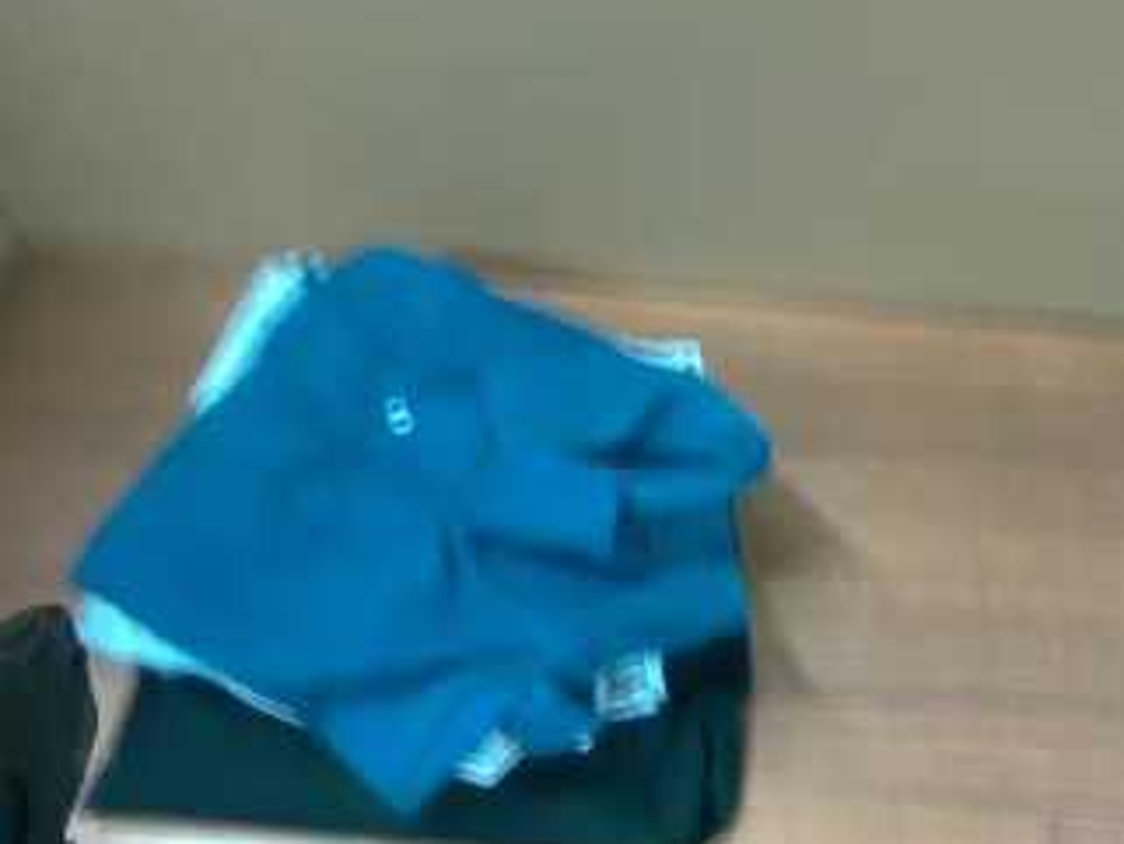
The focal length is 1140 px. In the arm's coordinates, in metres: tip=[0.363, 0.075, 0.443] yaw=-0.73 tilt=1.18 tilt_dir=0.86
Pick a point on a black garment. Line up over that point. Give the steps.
Black garment: at (632, 800)
Going straight down, the gripper lands: below the picture
Gap right in the picture ~ -0.021 m
Gap up in the picture ~ 0.110 m
Picture right, in the arm's axes = (cos(yaw), sin(yaw)) = (cos(-0.73), sin(-0.73)) = (0.745, -0.667)
Picture up, in the arm's axes = (-sin(yaw), cos(yaw)) = (0.667, 0.745)
Move = gap right * picture right + gap up * picture up = -0.021 * (0.745, -0.667) + 0.110 * (0.667, 0.745) = (0.058, 0.096) m
Target = tip + move = (0.363, 0.075) + (0.058, 0.096) = (0.421, 0.171) m
Distance to move = sqrt(0.058**2 + 0.096**2) = 0.112 m
Lined up to begin with (within 0.02 m)? 0.112 >= 0.02, so no
